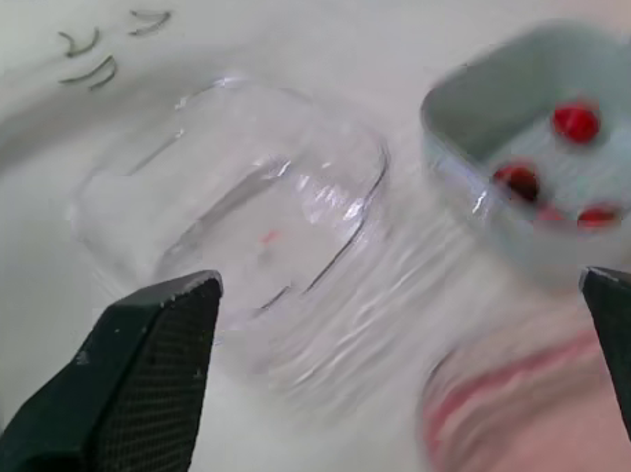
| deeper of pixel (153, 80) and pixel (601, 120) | pixel (153, 80) |
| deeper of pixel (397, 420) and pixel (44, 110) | pixel (44, 110) |
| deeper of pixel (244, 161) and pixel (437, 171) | pixel (244, 161) |
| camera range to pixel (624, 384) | 8.5 centimetres |
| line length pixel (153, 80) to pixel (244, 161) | 14.9 centimetres |
